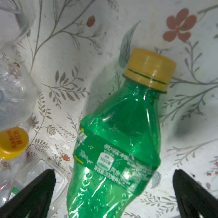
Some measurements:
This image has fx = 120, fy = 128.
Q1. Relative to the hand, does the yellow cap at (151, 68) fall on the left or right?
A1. Right

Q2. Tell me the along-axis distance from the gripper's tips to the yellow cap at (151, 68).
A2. Approx. 22 millimetres

